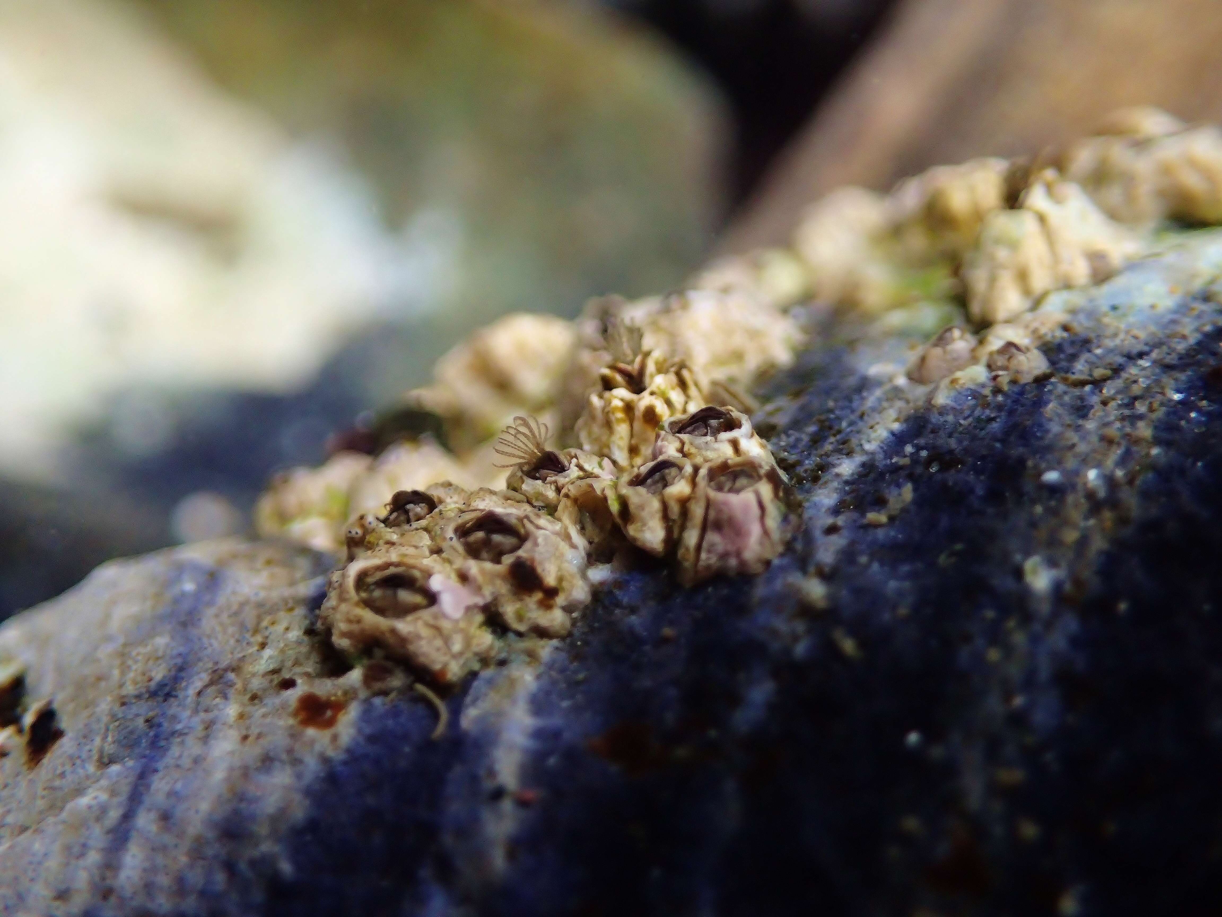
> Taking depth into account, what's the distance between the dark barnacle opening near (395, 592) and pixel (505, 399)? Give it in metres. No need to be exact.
Just about 0.02 meters.
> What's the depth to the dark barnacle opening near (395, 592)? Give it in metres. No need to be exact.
The depth is 0.03 meters.
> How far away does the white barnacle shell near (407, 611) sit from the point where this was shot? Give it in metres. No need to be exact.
Approximately 0.03 meters.
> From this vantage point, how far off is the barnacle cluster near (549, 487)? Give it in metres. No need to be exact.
The barnacle cluster near (549, 487) sits about 0.04 meters away.
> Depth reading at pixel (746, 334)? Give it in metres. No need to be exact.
0.05 meters.
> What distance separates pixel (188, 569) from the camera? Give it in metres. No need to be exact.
Close to 0.04 meters.
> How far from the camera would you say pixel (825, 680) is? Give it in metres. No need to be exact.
Pixel (825, 680) sits about 0.03 meters away.
